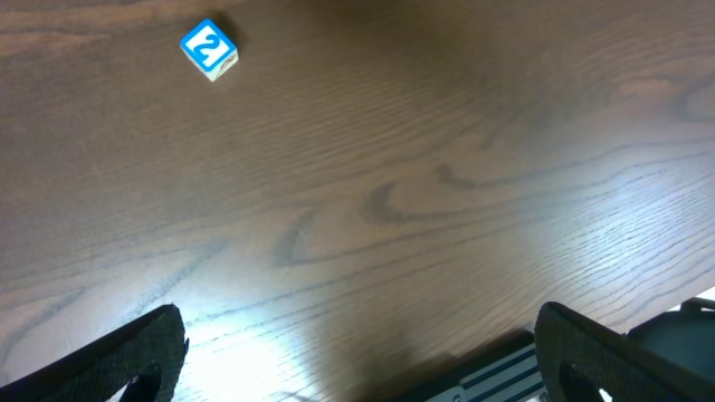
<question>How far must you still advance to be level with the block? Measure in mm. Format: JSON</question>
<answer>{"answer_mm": 217}</answer>
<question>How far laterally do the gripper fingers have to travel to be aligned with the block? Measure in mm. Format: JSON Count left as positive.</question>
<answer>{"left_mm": 109}</answer>
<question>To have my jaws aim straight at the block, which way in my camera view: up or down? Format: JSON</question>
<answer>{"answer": "up"}</answer>
